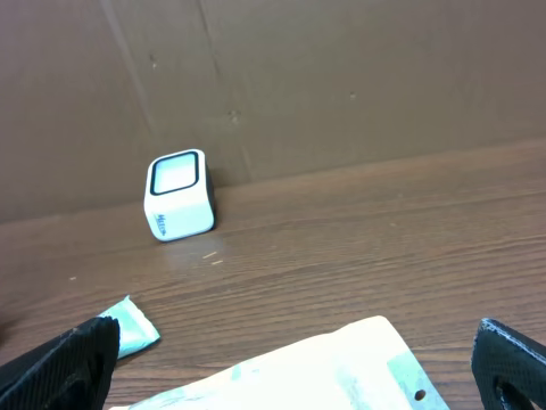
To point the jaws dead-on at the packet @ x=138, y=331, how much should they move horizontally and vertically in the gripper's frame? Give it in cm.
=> 14.9 left / 18.6 down
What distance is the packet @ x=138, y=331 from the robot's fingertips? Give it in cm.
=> 30.8
